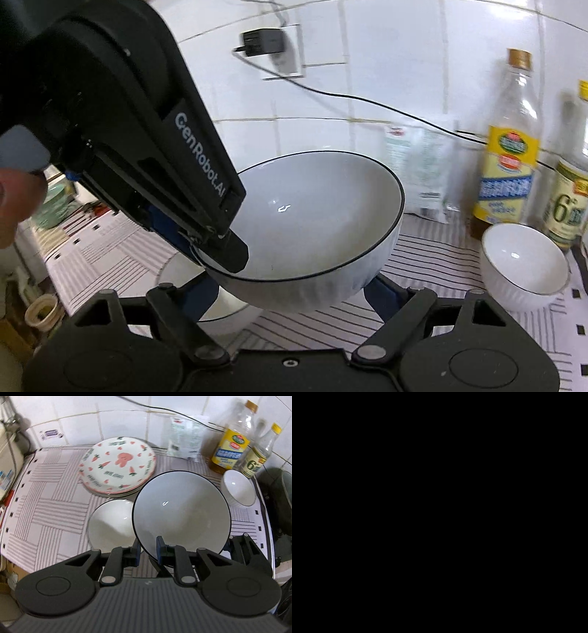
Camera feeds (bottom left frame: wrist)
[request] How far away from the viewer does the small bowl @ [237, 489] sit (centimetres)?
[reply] 34.7 centimetres.
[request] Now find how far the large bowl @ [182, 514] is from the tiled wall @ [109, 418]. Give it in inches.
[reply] 13.9 inches.
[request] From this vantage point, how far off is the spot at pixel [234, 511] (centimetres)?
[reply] 33.7 centimetres.
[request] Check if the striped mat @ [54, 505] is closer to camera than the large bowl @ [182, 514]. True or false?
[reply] False.
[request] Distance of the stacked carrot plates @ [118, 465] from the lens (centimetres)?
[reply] 34.6 centimetres.
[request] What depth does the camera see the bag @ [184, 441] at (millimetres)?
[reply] 333 millimetres.
